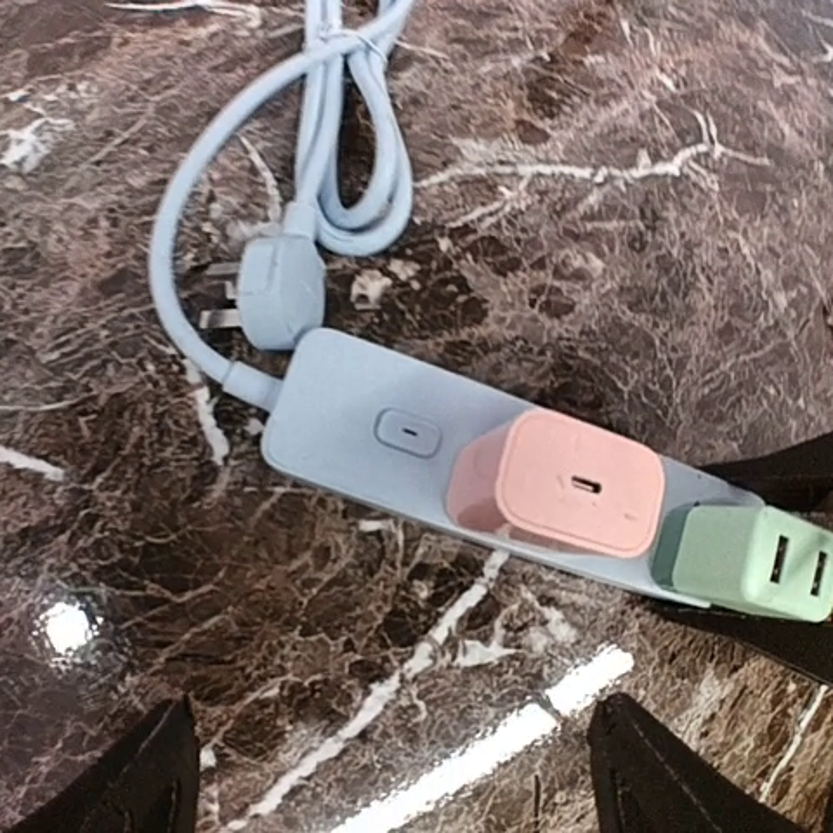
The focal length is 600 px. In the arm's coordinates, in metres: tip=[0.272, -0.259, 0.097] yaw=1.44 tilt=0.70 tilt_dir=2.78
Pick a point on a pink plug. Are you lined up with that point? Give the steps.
Pink plug: at (559, 490)
Spot straight below the gripper: (348, 663)
Offset right in the image ≈ 0.038 m
Offset up in the image ≈ 0.045 m
Image right, in the arm's axes = (cos(yaw), sin(yaw)) = (cos(1.44), sin(1.44)) = (0.130, 0.991)
Image up, in the arm's axes = (-sin(yaw), cos(yaw)) = (-0.991, 0.130)
Move = offset right * image right + offset up * image up = 0.038 * (0.130, 0.991) + 0.045 * (-0.991, 0.130) = (-0.040, 0.044) m
Goal = tip + move = (0.272, -0.259) + (-0.040, 0.044) = (0.232, -0.215) m
Distance to move = sqrt((-0.040)^2 + 0.044^2) = 0.059 m
Lined up (within 0.02 m)? 0.059 >= 0.02, so no
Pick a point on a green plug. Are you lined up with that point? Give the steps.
Green plug: at (747, 564)
Spot straight below the gripper: (348, 663)
Offset right in the image ≈ 0.092 m
Offset up in the image ≈ 0.024 m
Image right, in the arm's axes = (cos(yaw), sin(yaw)) = (cos(1.44), sin(1.44)) = (0.130, 0.991)
Image up, in the arm's axes = (-sin(yaw), cos(yaw)) = (-0.991, 0.130)
Move = offset right * image right + offset up * image up = 0.092 * (0.130, 0.991) + 0.024 * (-0.991, 0.130) = (-0.012, 0.094) m
Goal = tip + move = (0.272, -0.259) + (-0.012, 0.094) = (0.260, -0.165) m
Distance to move = sqrt((-0.012)^2 + 0.094^2) = 0.095 m
Lined up (within 0.02 m)? 0.095 >= 0.02, so no
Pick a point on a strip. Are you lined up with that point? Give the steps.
Strip: at (368, 417)
Spot straight below the gripper: (348, 663)
Offset right in the image ≈ 0.003 m
Offset up in the image ≈ 0.071 m
Image right, in the arm's axes = (cos(yaw), sin(yaw)) = (cos(1.44), sin(1.44)) = (0.130, 0.991)
Image up, in the arm's axes = (-sin(yaw), cos(yaw)) = (-0.991, 0.130)
Move = offset right * image right + offset up * image up = 0.003 * (0.130, 0.991) + 0.071 * (-0.991, 0.130) = (-0.070, 0.012) m
Goal = tip + move = (0.272, -0.259) + (-0.070, 0.012) = (0.202, -0.247) m
Distance to move = sqrt((-0.070)^2 + 0.012^2) = 0.071 m
Lined up (within 0.02 m)? 0.071 >= 0.02, so no
